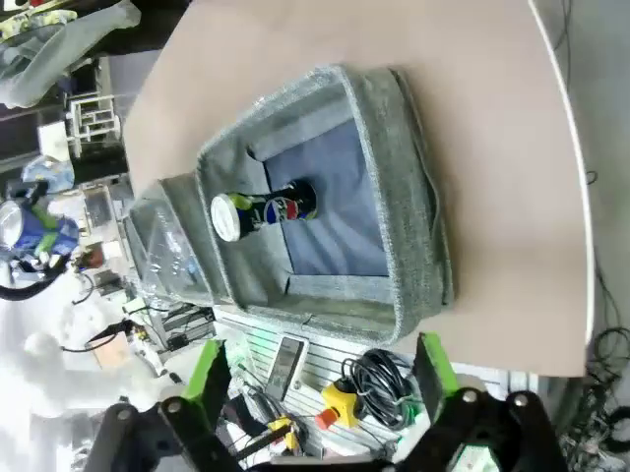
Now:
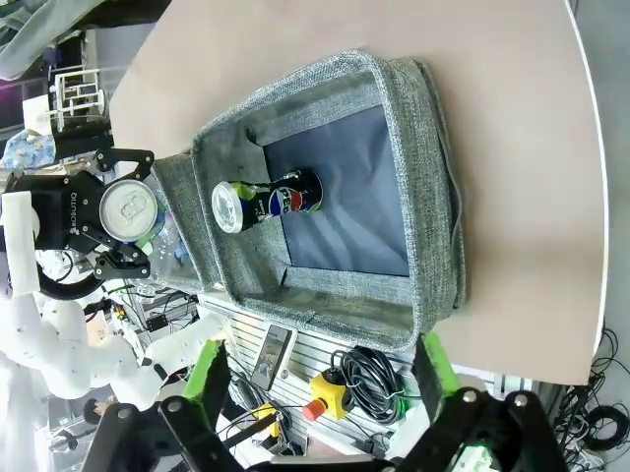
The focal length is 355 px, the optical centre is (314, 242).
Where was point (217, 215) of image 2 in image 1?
[217, 226]
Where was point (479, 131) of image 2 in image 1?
[454, 130]
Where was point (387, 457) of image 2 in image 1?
[393, 460]
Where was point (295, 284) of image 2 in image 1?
[298, 292]
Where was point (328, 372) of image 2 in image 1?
[339, 381]
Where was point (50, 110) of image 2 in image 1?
[67, 136]
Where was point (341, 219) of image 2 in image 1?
[336, 227]
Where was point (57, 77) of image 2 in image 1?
[73, 104]
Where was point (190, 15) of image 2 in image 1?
[192, 40]
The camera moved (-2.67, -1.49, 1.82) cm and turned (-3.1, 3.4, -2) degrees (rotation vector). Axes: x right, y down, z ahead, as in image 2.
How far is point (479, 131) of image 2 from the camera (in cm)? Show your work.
Match in image 1: (454, 130)
Lens distortion: too large to triangulate
Estimated depth ≈ 24.4 cm
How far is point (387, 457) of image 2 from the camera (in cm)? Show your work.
Match in image 1: (393, 460)
Lens distortion: too large to triangulate
Estimated depth ≈ 42.6 cm
